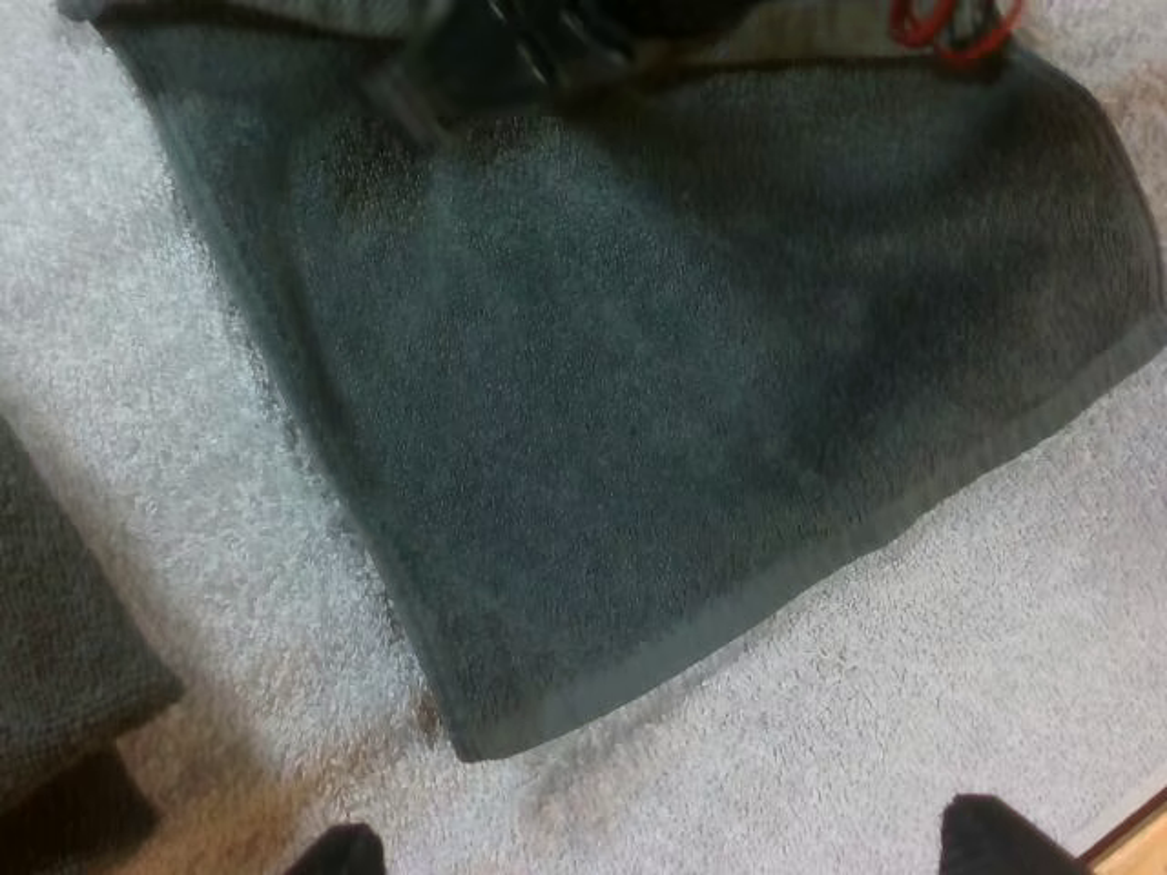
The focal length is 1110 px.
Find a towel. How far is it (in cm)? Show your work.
Location: (675, 365)
Edges: (286, 400), (945, 71)
Size in pixels = √((945 − 286)² + (400 − 71)²) = 737 px
Physical size ≈ 23.1 cm
Depth = focal length × physical size / size in pixels = 1110 × 23.1 / 737 = 34.8 cm
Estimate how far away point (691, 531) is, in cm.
32.5
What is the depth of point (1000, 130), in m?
0.36
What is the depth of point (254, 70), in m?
0.32
